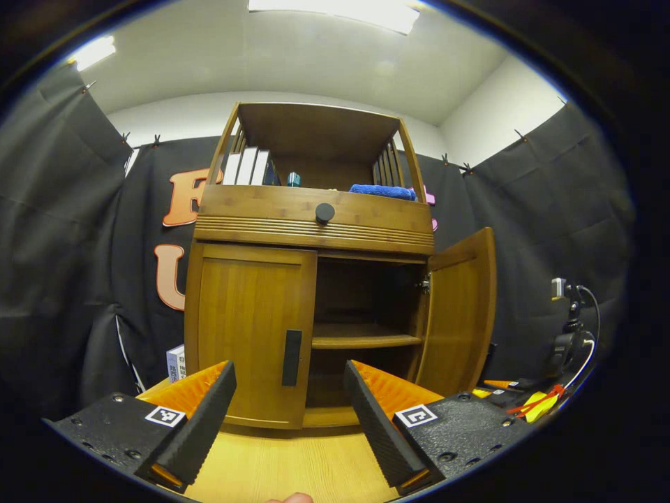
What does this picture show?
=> A wooden cabinet stands on a light wooden surface in front of dark curtains, with two gripper jaws in the foreground.
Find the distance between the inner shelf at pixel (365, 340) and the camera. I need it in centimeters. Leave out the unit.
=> 49.0
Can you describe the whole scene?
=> A brown wooden piece of furniture with two doors, a drawer and an open top shelf stands on a light wooden surface. White-spined book-like items and a folded blue cloth sit on the top shelf. Dark curtains with large orange letters hang behind it, and a gripper's black and orange jaws reach in from below.
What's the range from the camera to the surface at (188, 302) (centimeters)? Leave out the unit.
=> 37.2
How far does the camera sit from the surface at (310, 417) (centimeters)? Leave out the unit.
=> 44.9
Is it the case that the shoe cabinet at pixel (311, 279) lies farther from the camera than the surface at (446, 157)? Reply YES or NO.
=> NO
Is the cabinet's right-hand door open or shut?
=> The right-hand door is open.
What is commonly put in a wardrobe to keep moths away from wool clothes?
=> Cedar blocks or mothballs
